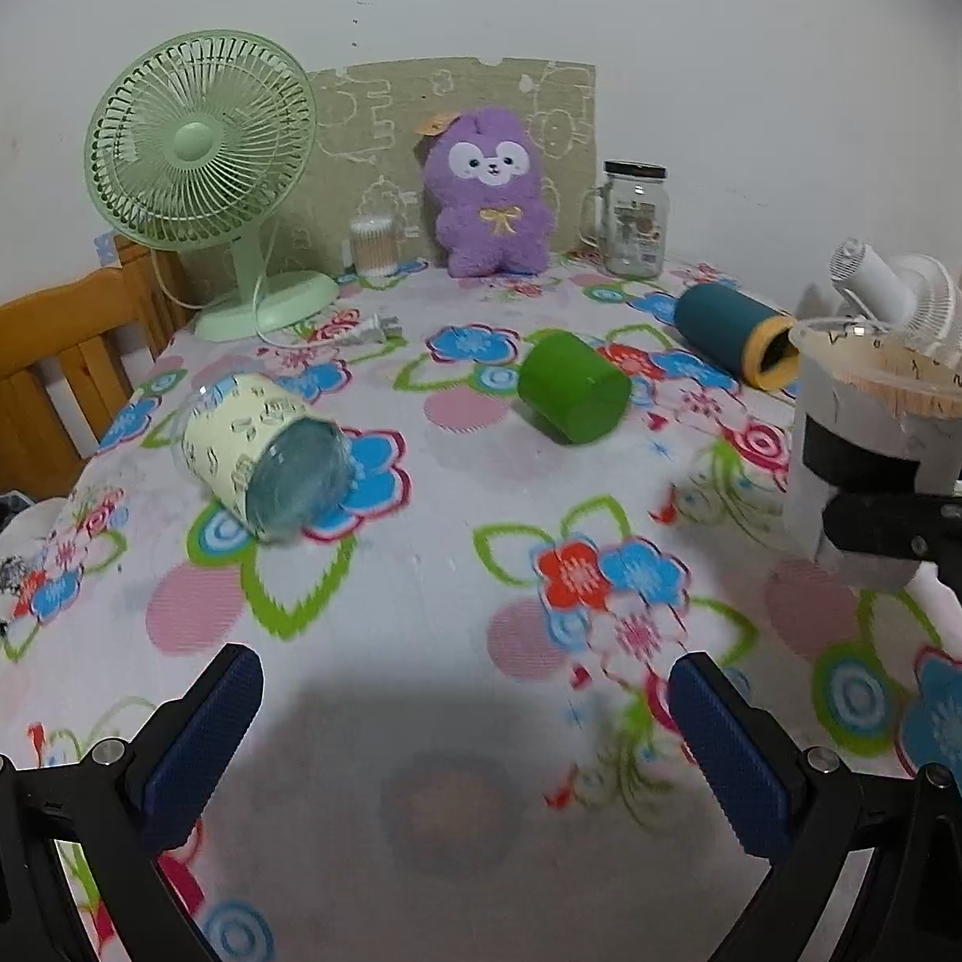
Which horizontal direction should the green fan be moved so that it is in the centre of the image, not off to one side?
Right

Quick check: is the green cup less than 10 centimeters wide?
Yes

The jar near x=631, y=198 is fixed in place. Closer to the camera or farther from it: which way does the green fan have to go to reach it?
Farther

